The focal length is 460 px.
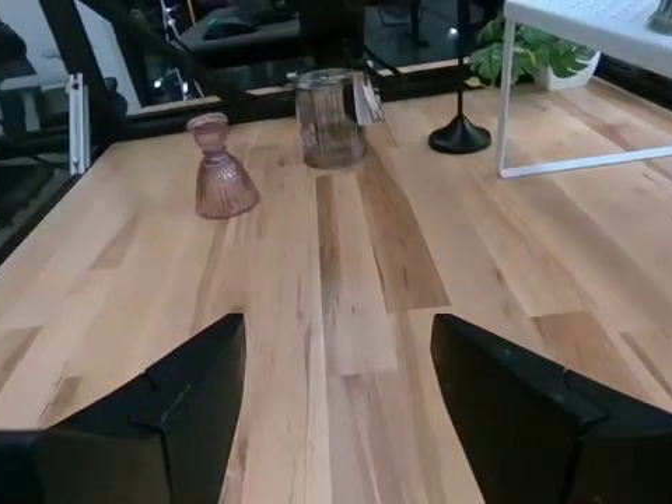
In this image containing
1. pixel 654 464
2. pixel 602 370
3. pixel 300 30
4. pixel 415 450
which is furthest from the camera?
pixel 300 30

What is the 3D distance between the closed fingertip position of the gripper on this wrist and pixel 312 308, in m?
0.223

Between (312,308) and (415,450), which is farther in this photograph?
(312,308)

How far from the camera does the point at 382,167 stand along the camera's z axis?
50.6 cm

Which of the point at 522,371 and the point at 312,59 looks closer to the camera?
the point at 522,371

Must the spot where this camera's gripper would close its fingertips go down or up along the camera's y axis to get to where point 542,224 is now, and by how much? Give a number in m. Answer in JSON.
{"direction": "up", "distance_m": 0.042}

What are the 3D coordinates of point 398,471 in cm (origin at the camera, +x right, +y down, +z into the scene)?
(3.1, 11.0, 22.9)

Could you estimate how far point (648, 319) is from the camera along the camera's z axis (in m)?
0.292

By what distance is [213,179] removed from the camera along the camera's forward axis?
446mm

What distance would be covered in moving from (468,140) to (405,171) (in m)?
0.082

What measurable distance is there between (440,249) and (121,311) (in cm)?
26.1

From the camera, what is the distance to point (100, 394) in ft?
0.924

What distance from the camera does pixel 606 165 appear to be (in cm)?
45.4

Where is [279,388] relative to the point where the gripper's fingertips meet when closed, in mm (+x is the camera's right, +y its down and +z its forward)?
(-38, 65, 166)

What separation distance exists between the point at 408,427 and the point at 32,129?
0.775 meters

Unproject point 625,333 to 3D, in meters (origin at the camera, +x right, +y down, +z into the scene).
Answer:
(0.175, 0.050, 0.285)

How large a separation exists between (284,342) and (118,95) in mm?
559

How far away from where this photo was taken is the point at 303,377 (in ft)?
0.922

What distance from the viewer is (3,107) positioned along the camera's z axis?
27.41 inches

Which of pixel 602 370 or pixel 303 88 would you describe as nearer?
pixel 602 370

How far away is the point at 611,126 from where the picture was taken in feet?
1.716

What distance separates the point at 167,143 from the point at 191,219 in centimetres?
25.8

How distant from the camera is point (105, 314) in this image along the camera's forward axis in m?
0.347

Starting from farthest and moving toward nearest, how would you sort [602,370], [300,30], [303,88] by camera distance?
[300,30], [303,88], [602,370]

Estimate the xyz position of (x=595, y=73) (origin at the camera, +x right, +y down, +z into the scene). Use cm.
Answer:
(36.3, -25.1, 65.9)

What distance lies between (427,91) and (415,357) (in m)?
0.517

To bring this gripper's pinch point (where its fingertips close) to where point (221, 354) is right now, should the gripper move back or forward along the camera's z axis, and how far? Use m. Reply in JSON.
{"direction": "back", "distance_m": 0.029}
